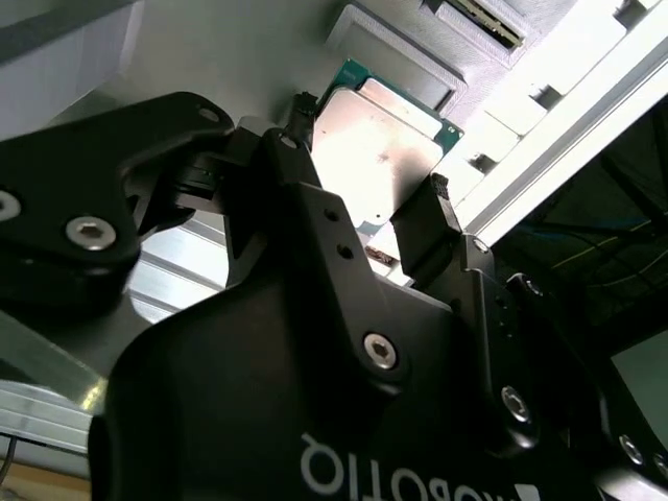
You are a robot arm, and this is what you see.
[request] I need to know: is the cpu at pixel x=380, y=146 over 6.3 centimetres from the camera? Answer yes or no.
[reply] Yes.
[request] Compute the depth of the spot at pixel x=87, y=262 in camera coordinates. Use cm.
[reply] 6.0 centimetres.
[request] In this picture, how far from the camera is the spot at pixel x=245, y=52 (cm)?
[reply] 17.1 centimetres.
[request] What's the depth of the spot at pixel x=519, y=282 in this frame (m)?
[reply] 0.115 metres.
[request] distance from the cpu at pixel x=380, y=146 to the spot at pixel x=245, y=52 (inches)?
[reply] 2.9 inches.
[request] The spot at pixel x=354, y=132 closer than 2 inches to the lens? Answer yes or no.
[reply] No.
